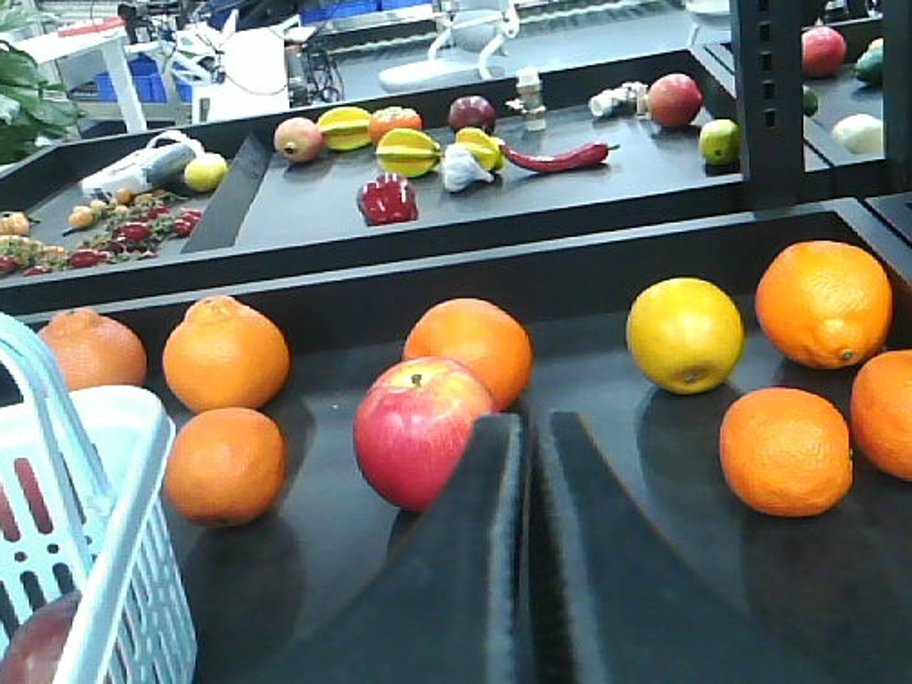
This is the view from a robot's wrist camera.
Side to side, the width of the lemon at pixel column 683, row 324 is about 8.5 centimeters.
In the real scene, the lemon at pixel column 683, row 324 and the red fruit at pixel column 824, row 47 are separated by 98.1 centimeters, point to point.
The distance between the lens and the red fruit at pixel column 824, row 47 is 145.2 centimeters.
